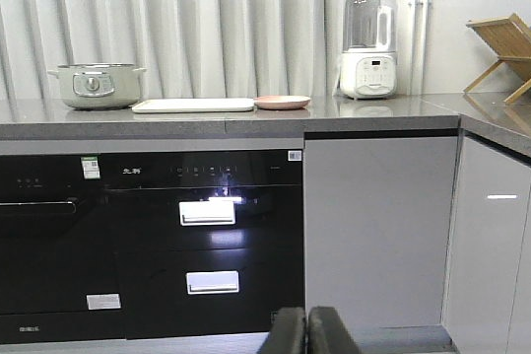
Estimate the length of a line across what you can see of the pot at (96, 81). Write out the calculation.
True span ≈ 13.2 cm
Opposite edges: (96, 64), (96, 107)
Apparent span = 107 - 64 = 43 px
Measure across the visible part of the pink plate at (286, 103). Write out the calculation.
True span ≈ 17.3 cm
Opposite edges: (254, 103), (307, 103)
Apparent span = 307 - 254 = 53 px
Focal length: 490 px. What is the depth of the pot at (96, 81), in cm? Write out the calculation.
Depth = focal length × true span / apparent span = 490 × 13.2 / 43 = 150.4 cm
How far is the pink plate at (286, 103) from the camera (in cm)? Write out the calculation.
Depth = focal length × true span / apparent span = 490 × 17.3 / 53 = 159.9 cm
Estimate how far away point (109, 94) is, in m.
1.564
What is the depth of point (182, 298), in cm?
159.3
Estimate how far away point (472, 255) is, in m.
1.401
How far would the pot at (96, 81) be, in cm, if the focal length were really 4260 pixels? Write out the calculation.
Depth = focal length × true span / apparent span = 4260 × 13.2 / 43 = 1307.7 cm
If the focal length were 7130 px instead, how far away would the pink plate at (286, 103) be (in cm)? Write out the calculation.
Depth = focal length × true span / apparent span = 7130 × 17.3 / 53 = 2327.3 cm
